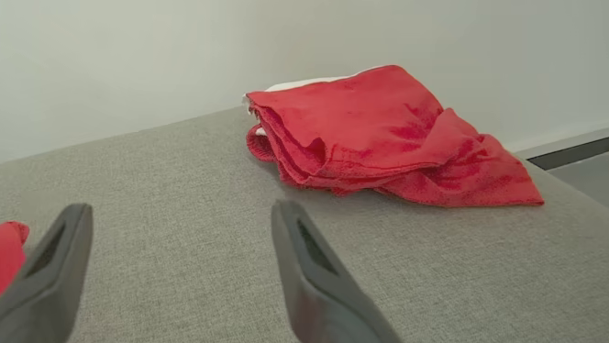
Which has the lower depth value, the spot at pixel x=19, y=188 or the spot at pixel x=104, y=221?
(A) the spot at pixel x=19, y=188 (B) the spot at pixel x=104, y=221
B
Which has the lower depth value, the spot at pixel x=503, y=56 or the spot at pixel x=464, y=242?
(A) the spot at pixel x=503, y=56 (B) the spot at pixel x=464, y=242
B
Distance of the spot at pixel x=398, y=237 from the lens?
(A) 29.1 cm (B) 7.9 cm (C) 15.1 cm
A
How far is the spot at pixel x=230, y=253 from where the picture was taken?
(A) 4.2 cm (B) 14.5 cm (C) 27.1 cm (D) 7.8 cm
C
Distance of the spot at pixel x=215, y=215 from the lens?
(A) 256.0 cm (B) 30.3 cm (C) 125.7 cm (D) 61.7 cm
B
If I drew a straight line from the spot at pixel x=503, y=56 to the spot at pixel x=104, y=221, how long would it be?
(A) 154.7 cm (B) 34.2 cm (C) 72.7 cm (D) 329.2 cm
C
